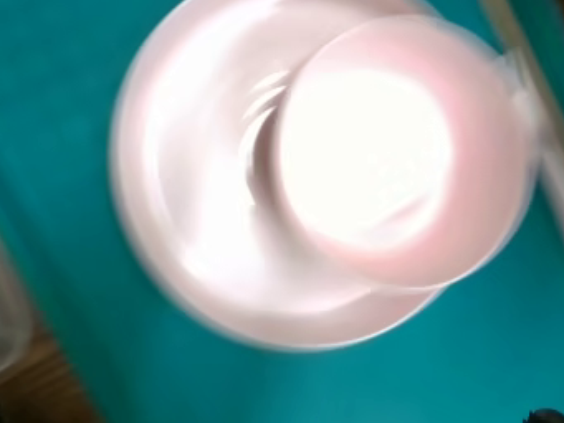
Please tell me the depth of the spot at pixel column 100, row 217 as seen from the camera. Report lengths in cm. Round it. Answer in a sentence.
The spot at pixel column 100, row 217 has a depth from the camera of 26cm.

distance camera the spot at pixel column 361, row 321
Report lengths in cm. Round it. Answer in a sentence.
The camera depth at the spot at pixel column 361, row 321 is 27cm.

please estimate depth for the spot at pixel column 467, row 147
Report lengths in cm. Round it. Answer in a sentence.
Seen from the camera, the spot at pixel column 467, row 147 lies at a depth of 29cm.

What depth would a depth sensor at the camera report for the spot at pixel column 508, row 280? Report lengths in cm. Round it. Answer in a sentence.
Looking through the camera, the spot at pixel column 508, row 280 is about 30cm away.

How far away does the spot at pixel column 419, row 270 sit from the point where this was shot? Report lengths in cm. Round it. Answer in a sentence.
The spot at pixel column 419, row 270 is at a depth of 26cm.

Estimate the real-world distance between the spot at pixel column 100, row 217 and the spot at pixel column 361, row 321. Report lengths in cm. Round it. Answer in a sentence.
From the spot at pixel column 100, row 217 to the spot at pixel column 361, row 321 it is 14cm.

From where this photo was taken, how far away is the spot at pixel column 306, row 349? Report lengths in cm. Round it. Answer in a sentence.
The depth of the spot at pixel column 306, row 349 is 26cm.

